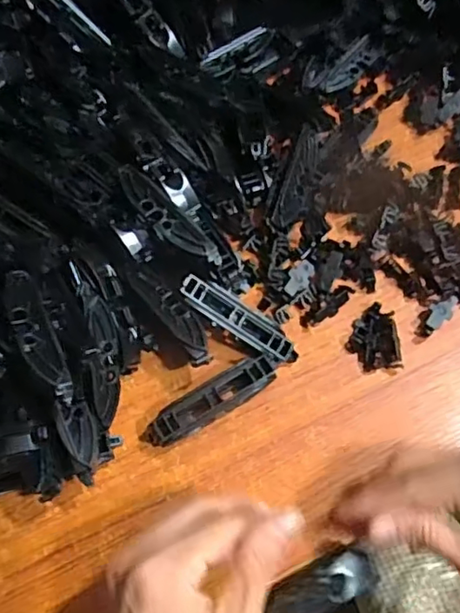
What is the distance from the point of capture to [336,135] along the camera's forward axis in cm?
39.9

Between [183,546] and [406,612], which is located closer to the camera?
[183,546]

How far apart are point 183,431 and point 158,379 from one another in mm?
41

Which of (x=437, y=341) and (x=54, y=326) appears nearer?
(x=54, y=326)

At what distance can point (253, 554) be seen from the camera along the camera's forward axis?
24.6 centimetres

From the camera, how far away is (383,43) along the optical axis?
17.15 inches

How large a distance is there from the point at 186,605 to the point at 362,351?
17.9 centimetres

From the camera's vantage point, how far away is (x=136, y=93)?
0.390 meters

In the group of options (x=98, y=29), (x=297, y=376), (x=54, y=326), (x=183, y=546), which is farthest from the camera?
(x=98, y=29)

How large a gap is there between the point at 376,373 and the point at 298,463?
0.071 metres

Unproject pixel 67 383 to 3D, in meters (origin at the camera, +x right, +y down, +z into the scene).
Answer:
(-0.078, 0.037, 0.286)

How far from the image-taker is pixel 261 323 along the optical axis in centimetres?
34.8

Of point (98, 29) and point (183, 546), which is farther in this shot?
point (98, 29)

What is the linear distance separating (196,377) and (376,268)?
0.134 metres

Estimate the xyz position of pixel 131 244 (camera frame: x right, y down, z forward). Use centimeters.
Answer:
(-5.6, -3.5, 34.1)

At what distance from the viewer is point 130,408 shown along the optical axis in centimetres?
34.4

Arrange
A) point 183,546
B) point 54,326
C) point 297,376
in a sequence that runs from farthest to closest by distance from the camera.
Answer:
point 297,376 → point 54,326 → point 183,546

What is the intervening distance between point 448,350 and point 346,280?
73 millimetres

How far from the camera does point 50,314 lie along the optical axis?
306 mm

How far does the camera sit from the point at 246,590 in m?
0.240

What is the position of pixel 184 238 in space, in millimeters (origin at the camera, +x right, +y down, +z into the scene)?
(-25, -38, 334)

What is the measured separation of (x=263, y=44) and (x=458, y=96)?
143 mm

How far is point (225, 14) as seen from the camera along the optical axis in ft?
1.480
